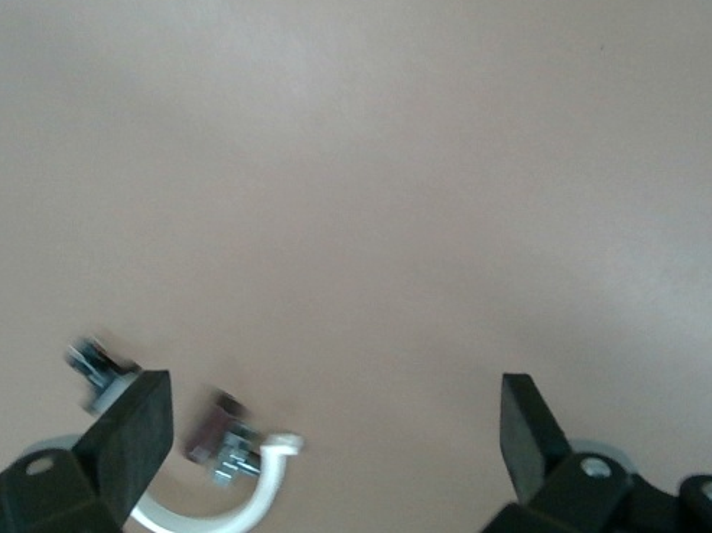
| the white curved clip at pixel x=278, y=447 distance from lens (cm) | 51.3 |
| lateral correction for the white curved clip at pixel x=278, y=447 | left |
| required vertical TCP shift to the white curved clip at pixel x=278, y=447, wrist frame (cm; count up as positive) | -20.2 |
